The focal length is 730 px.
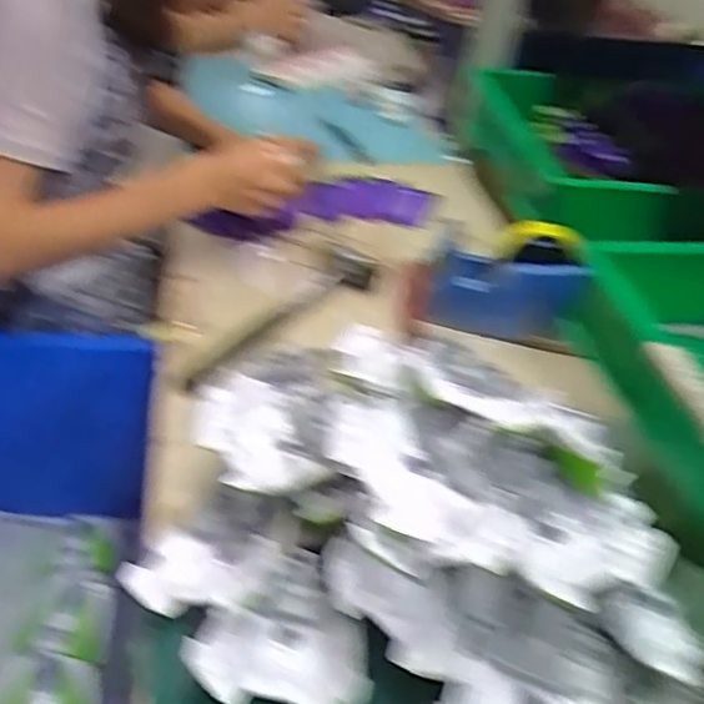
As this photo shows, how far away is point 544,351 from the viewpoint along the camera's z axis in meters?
0.755

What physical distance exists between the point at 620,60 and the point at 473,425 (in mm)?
846

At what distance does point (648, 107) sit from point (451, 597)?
0.752m

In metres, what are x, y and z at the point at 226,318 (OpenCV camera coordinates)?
(-0.128, -0.034, 0.748)

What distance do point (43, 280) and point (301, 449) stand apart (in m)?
0.434

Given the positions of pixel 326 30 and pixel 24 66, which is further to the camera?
pixel 326 30

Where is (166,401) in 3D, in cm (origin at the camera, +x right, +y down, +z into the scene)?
(-16.3, 4.3, 64.5)

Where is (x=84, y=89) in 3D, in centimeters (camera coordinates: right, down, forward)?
(-25.2, -24.7, 69.0)

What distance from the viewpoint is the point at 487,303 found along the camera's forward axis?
2.491 feet

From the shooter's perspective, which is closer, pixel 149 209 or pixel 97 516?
pixel 149 209

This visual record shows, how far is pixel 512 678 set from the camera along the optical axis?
438mm

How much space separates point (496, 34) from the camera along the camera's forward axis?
1.192m

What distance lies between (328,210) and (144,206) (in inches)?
11.03

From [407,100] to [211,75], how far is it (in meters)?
0.372

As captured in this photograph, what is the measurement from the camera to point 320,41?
4.644 feet

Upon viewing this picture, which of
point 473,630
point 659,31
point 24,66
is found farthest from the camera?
point 659,31

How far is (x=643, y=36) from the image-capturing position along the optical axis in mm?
1147

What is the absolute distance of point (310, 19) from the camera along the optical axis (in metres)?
1.424

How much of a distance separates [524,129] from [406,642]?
68.8 centimetres

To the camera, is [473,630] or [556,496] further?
[556,496]

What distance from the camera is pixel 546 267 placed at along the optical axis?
0.728 m

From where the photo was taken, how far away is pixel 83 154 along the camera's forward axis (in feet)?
2.531

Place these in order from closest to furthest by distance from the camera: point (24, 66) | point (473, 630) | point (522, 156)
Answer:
point (473, 630), point (24, 66), point (522, 156)
